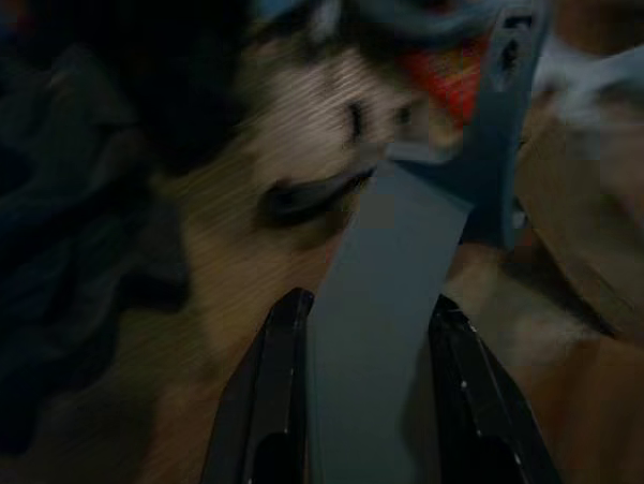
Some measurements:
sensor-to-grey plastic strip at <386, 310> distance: 9.1 centimeters
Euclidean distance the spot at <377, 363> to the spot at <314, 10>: 17.2 centimeters
